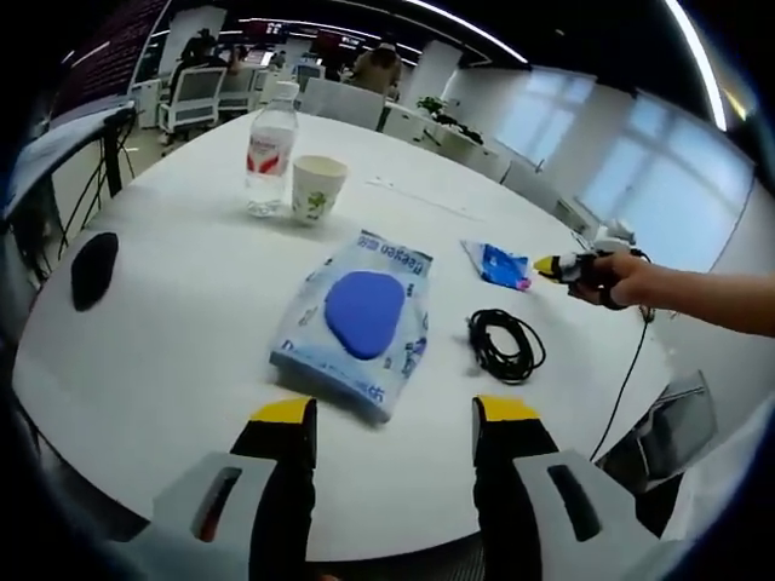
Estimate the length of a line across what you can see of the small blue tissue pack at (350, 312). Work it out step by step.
Physical size ≈ 12.9 cm
Endpoints: (302, 287), (424, 350)
Size in the image = sqrt((424 - 302)^2 + (350 - 287)^2) = 137 px
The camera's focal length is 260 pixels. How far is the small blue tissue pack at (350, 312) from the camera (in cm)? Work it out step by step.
Depth = focal length * physical size / size in the image = 260 * 12.9 / 137 = 24.5 cm
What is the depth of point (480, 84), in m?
4.03
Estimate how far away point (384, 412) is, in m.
0.17
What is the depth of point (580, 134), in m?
2.06
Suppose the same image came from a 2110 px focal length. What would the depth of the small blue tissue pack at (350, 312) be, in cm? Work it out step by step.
Depth = focal length * physical size / size in the image = 2110 * 12.9 / 137 = 198.7 cm
